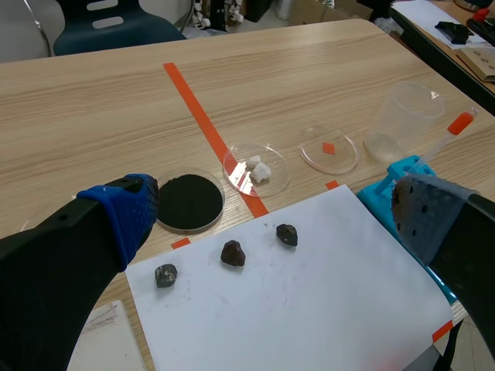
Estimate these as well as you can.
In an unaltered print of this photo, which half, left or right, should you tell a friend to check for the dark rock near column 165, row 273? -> Left
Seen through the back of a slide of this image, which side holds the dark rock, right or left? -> Right
